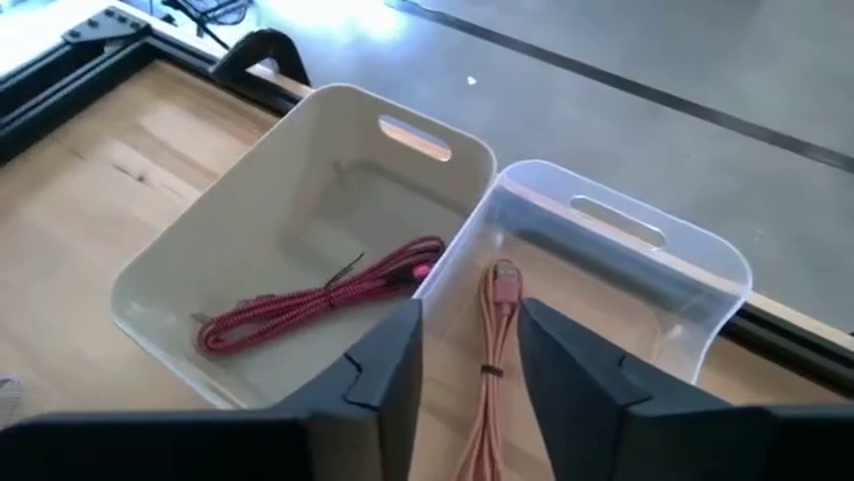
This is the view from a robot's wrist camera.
[request] From fingertips to the white bin at (334, 193), what's the distance?
[reply] Roughly 9.9 inches
